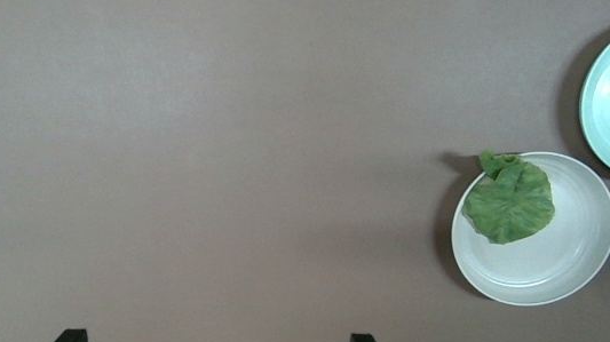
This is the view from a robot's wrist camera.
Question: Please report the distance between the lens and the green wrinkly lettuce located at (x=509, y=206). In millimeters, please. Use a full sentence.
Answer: From where the picture was taken, the green wrinkly lettuce located at (x=509, y=206) is about 549 millimeters away.

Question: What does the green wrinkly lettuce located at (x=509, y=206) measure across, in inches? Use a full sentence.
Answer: The green wrinkly lettuce located at (x=509, y=206) is approximately 4.2 inches in width.

